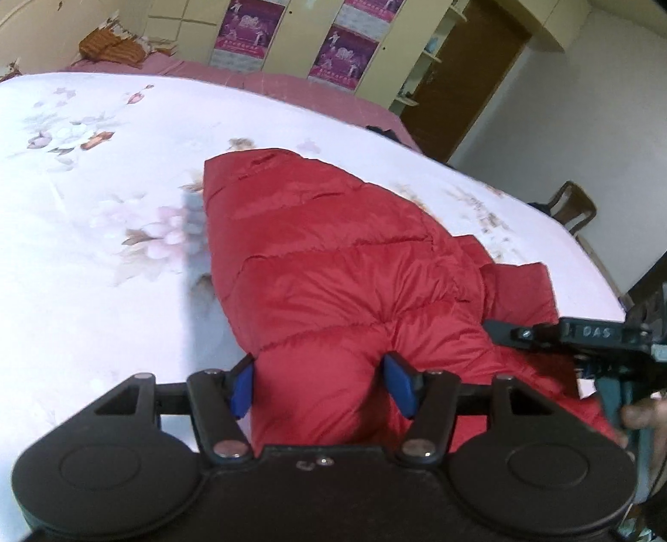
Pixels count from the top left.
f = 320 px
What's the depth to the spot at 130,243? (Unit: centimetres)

20.0 cm

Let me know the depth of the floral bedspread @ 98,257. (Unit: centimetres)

18.0 cm

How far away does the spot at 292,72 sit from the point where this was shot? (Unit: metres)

2.031 m

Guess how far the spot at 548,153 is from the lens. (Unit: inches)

88.0 in

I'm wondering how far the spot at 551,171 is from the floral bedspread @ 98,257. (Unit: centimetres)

300.0 cm

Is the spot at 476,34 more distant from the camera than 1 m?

Yes

